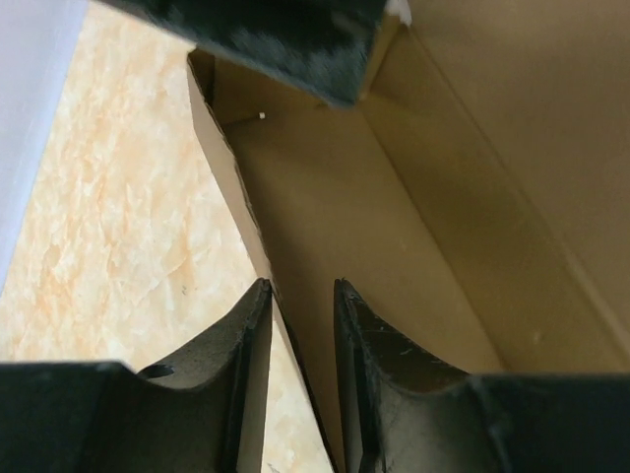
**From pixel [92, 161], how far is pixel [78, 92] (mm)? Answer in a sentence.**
Between pixel [92, 161] and pixel [78, 92], the distance is 76 millimeters.

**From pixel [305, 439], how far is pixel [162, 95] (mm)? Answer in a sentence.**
Between pixel [305, 439] and pixel [162, 95], the distance is 267 millimeters.

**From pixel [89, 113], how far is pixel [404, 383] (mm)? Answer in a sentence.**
Between pixel [89, 113] and pixel [404, 383], the distance is 413 millimeters.

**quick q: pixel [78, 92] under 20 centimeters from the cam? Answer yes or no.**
No

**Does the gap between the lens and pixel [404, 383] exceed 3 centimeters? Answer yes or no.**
Yes

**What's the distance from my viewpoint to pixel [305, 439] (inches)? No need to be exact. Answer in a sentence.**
Looking through the camera, pixel [305, 439] is about 10 inches away.

